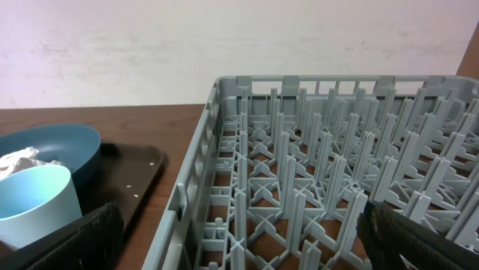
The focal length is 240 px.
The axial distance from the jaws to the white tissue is 200 mm.
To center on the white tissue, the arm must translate left.
